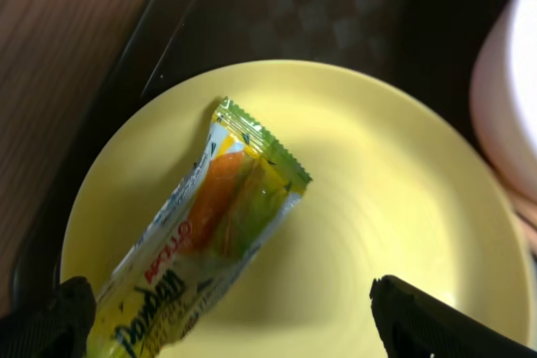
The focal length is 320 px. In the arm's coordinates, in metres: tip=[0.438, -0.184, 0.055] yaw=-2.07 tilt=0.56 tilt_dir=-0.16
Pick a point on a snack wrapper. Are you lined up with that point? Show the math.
Snack wrapper: at (232, 200)
Where the gripper would land: (252, 263)
Offset right in the picture ≈ -0.008 m
Offset up in the picture ≈ 0.027 m
Picture right, in the arm's axes = (cos(yaw), sin(yaw)) = (cos(-2.07), sin(-2.07)) = (-0.479, -0.878)
Picture up, in the arm's axes = (-sin(yaw), cos(yaw)) = (0.878, -0.479)
Move = offset right · picture right + offset up · picture up = -0.008 · (-0.479, -0.878) + 0.027 · (0.878, -0.479) = (0.028, -0.006) m
New position = tip + move = (0.438, -0.184) + (0.028, -0.006) = (0.466, -0.190) m
Length of the move = √(0.028² + (-0.006)²) = 0.029 m
Lined up (within 0.02 m)? 0.029 ≥ 0.02, so no
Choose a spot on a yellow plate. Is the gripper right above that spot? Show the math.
Yellow plate: at (402, 214)
Where the gripper would land: (252, 263)
Offset right in the picture ≈ 0.063 m
Offset up in the picture ≈ 0.022 m
Picture right, in the arm's axes = (cos(yaw), sin(yaw)) = (cos(-2.07), sin(-2.07)) = (-0.479, -0.878)
Picture up, in the arm's axes = (-sin(yaw), cos(yaw)) = (0.878, -0.479)
Move = offset right · picture right + offset up · picture up = 0.063 · (-0.479, -0.878) + 0.022 · (0.878, -0.479) = (-0.011, -0.066) m
New position = tip + move = (0.438, -0.184) + (-0.011, -0.066) = (0.427, -0.250) m
Length of the move = √((-0.011)² + (-0.066)²) = 0.067 m
Lined up (within 0.02 m)? 0.067 ≥ 0.02, so no
